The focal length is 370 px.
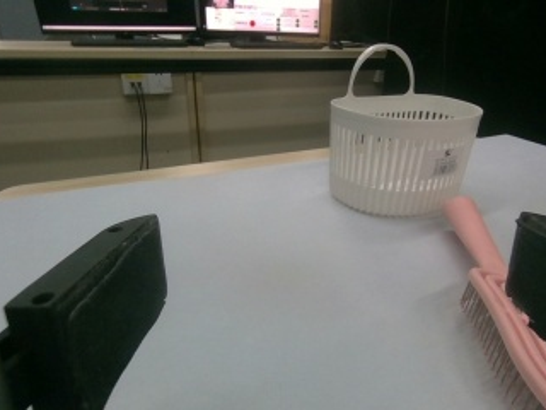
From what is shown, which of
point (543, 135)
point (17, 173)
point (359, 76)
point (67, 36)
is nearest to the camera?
point (543, 135)

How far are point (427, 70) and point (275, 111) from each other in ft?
2.182

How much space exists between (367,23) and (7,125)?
5.946 feet

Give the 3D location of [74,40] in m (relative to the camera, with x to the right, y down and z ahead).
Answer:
(-0.795, -0.662, 1.539)

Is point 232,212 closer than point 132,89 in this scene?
Yes

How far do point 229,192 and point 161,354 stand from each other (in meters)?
0.223

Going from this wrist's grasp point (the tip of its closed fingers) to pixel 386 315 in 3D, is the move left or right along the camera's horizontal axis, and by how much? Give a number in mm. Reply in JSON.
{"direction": "right", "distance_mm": 59}

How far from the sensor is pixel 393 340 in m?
0.225

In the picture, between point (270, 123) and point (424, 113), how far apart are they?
4.274 feet

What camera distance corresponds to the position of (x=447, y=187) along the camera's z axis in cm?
36.2

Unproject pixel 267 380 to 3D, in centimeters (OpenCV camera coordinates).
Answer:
(-0.3, 9.6, 20.2)

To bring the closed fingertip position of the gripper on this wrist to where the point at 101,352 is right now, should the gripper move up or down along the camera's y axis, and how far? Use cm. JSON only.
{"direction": "down", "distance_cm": 1.8}

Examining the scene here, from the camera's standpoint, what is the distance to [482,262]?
0.259 meters

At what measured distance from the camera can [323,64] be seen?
1287 mm

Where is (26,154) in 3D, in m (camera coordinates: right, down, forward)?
(-0.853, -0.175, 1.342)

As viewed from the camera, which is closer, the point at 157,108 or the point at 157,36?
the point at 157,108

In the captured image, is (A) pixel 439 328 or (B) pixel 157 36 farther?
(B) pixel 157 36

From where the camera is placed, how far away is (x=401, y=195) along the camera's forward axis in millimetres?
350

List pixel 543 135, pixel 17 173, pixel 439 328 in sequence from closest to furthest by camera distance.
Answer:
pixel 439 328, pixel 543 135, pixel 17 173

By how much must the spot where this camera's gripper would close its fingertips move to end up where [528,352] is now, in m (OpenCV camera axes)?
(0.104, 0.063, 0.054)

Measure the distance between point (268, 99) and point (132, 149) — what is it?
0.607 meters

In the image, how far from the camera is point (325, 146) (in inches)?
73.69

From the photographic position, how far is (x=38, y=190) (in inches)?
18.72

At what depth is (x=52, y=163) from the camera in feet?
4.537

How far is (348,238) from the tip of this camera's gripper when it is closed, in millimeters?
227

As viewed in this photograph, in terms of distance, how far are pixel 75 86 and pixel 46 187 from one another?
3.235 ft

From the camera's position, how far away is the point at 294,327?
0.237 m
